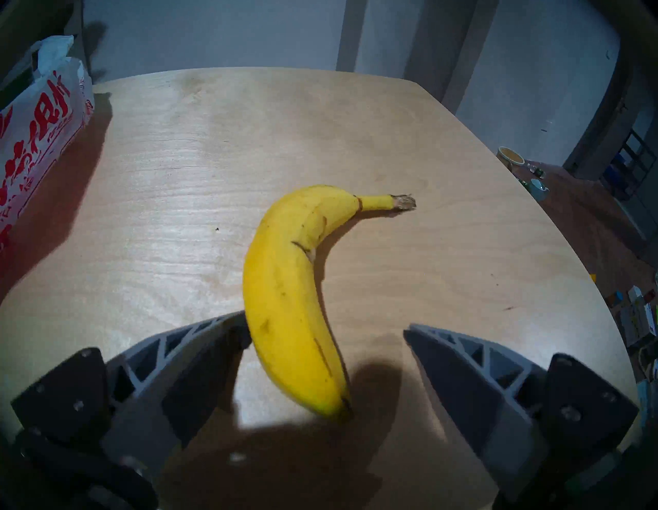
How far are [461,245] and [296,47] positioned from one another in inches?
51.02

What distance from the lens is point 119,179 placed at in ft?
0.535

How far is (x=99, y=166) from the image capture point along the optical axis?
0.557ft

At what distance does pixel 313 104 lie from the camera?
270 millimetres

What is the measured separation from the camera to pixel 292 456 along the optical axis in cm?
8.6

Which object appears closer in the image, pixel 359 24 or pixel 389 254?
pixel 389 254

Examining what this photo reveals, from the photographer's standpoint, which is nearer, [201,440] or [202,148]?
[201,440]

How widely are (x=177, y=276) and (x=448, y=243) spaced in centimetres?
16.5

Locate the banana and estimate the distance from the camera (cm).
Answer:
[295, 294], 9.1 cm

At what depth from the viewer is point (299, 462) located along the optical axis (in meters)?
0.085

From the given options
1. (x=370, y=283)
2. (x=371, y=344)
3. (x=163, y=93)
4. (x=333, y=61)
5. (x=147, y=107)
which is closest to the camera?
(x=371, y=344)

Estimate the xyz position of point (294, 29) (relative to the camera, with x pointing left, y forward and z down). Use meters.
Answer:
(0.137, 0.962, -0.994)

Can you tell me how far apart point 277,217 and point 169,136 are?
0.548ft

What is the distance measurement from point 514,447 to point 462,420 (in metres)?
0.022

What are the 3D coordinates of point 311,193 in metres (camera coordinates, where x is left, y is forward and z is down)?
(0.007, 0.136, -0.033)

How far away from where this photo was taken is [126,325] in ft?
0.346

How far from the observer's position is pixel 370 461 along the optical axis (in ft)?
0.288

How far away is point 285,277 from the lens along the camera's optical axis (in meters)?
0.093
